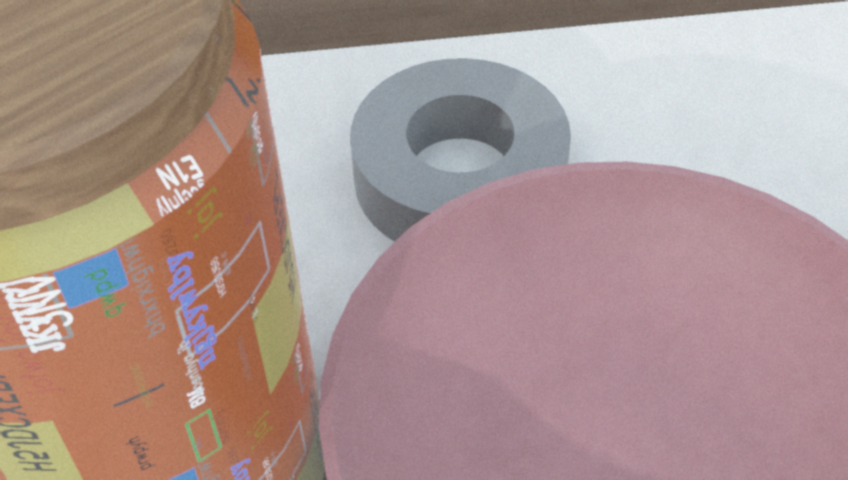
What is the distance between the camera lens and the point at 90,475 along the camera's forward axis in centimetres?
21.5

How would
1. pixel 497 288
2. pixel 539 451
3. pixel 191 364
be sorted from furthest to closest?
pixel 497 288 → pixel 539 451 → pixel 191 364

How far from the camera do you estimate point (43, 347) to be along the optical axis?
0.184 m

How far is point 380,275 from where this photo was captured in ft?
0.960

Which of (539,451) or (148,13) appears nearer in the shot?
(148,13)

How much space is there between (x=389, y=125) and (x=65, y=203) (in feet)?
0.616

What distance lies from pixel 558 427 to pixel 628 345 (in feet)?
0.106

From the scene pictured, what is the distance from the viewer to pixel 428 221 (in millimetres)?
303

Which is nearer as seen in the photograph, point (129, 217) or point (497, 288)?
point (129, 217)

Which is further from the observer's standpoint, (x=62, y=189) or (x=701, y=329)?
(x=701, y=329)

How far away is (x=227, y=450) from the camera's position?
0.756 feet

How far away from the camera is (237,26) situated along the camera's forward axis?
0.200 meters

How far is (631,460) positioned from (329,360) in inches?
3.17

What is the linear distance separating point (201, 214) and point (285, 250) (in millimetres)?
42

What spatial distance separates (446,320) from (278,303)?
3.56 inches

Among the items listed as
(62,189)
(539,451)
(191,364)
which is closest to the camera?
(62,189)

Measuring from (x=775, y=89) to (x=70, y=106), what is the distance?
0.900ft

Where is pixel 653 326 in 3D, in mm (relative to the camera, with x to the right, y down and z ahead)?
(62, 23, 317)

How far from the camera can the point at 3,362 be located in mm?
185

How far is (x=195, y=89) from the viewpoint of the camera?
0.176 m

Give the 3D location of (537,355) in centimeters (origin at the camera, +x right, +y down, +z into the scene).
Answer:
(3.0, 3.1, 31.4)

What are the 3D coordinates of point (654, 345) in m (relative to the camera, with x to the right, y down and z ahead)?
(0.062, 0.028, 0.315)

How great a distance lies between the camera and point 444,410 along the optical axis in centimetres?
29.9
